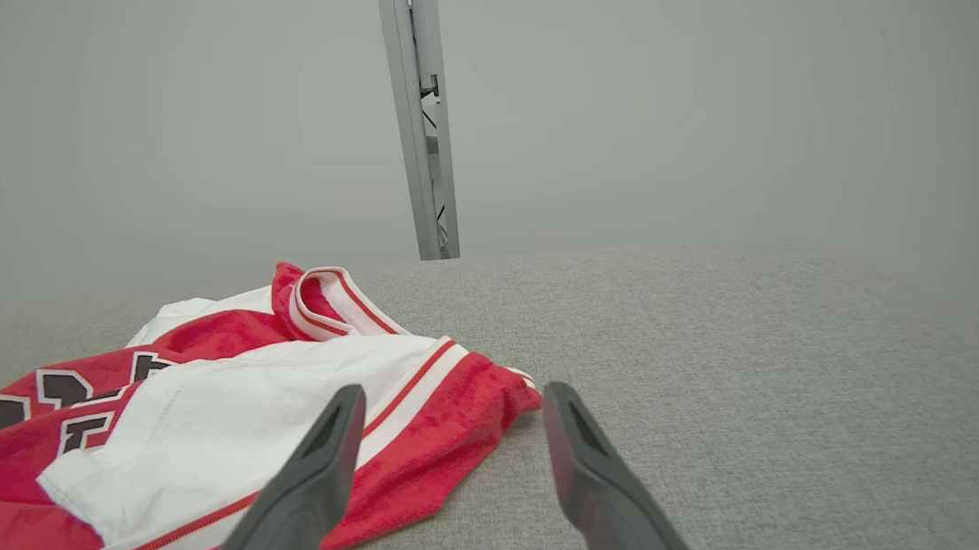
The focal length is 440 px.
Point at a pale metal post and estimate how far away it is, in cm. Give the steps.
Location: (421, 134)
Edges: (399, 131), (447, 125)
Size in the image = √((447 − 399)² + (131 − 125)²) = 48 px
Physical size ≈ 6.6 cm
Depth = focal length × physical size ÷ size in the image = 440 × 6.6 ÷ 48 = 60.5 cm
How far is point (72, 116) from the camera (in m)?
0.60
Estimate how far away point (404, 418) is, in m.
0.19
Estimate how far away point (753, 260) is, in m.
0.36
